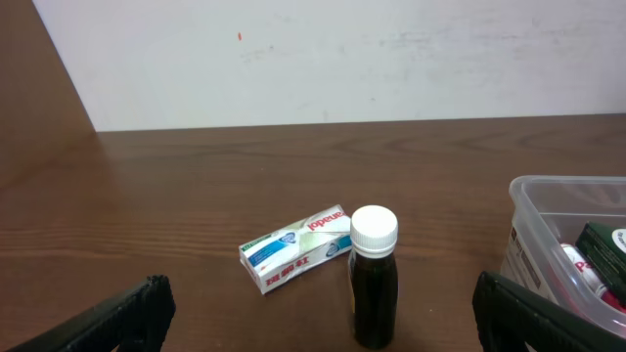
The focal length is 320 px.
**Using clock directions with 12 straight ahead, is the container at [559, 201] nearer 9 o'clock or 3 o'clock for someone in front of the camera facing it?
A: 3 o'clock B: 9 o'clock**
B

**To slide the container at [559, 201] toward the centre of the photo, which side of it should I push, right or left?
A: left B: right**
B

